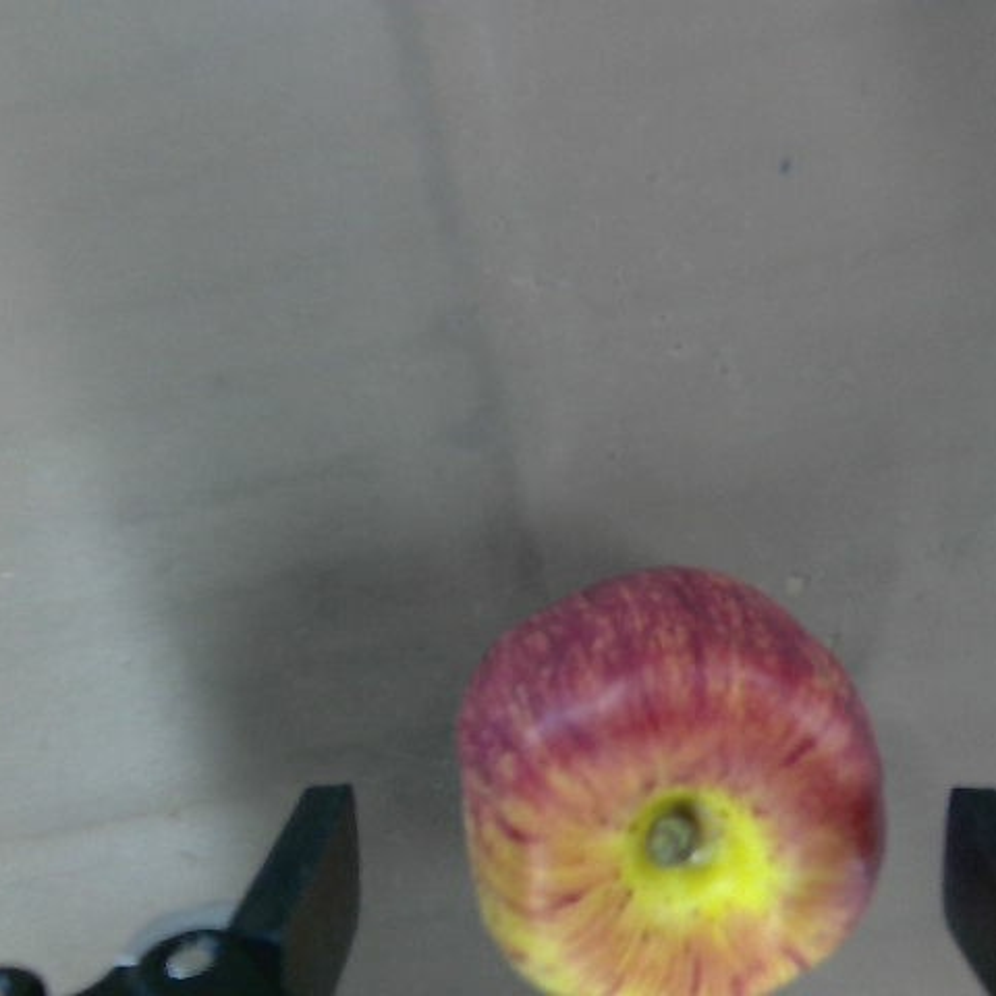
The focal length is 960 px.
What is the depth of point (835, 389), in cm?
19.6
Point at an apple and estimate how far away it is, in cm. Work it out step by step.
Position in the image: (667, 752)
Edges: (463, 781), (880, 781)
Size in the image = 880 − 463 = 417 px
Physical size ≈ 6.9 cm
Depth = focal length × physical size ÷ size in the image = 960 × 6.9 ÷ 417 = 15.9 cm
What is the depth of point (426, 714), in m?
0.210
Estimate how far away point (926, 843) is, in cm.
21.1
